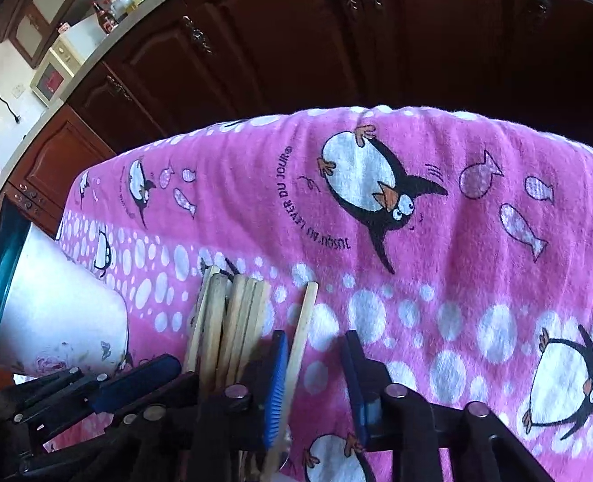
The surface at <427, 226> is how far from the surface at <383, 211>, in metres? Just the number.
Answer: 0.020
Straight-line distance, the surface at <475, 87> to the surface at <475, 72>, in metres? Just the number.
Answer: 0.046
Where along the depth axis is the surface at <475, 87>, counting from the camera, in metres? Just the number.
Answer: 0.494
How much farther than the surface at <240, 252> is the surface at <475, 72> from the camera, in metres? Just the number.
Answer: 0.302
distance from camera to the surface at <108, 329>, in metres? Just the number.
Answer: 0.167
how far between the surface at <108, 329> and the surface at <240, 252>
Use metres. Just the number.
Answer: 0.129
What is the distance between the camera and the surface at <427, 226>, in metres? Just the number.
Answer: 0.101
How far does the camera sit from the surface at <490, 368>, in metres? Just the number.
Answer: 0.082
